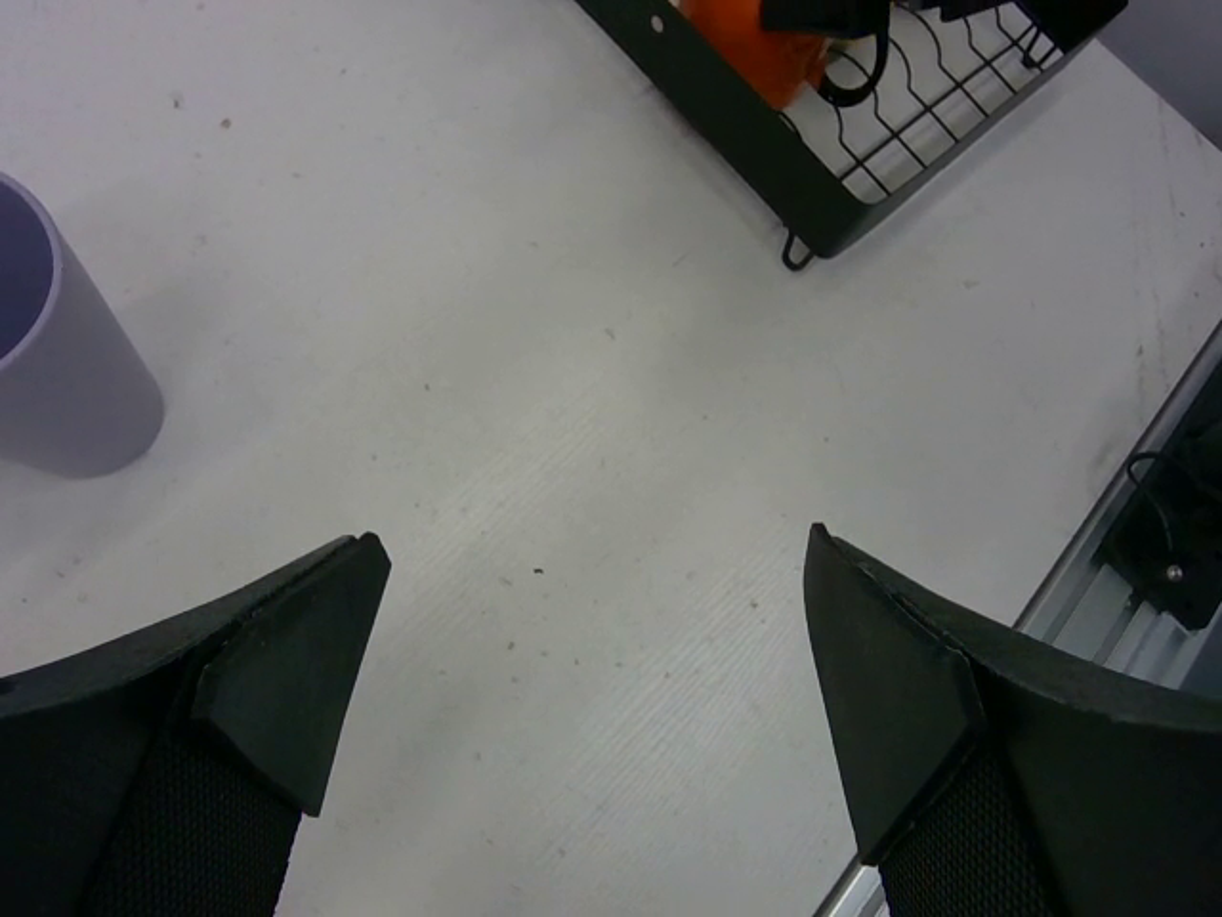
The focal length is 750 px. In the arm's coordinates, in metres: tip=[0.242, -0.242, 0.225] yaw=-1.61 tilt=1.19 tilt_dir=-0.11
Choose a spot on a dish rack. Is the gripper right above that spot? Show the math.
Dish rack: pixel (867, 180)
Spot straight below the gripper: (515, 669)
Gap right in the image ≈ 0.203 m
Gap up in the image ≈ 0.296 m
Image right, in the arm's axes = (cos(yaw), sin(yaw)) = (cos(-1.61), sin(-1.61)) = (-0.039, -0.999)
Image up, in the arm's axes = (-sin(yaw), cos(yaw)) = (0.999, -0.039)
Move = gap right * image right + gap up * image up = 0.203 * (-0.039, -0.999) + 0.296 * (0.999, -0.039) = (0.288, -0.214) m
Target = tip + move = (0.242, -0.242) + (0.288, -0.214) = (0.530, -0.456) m
Distance to move = sqrt(0.288^2 + (-0.214)^2) = 0.359 m
Lined up (within 0.02 m)? 0.359 >= 0.02, so no
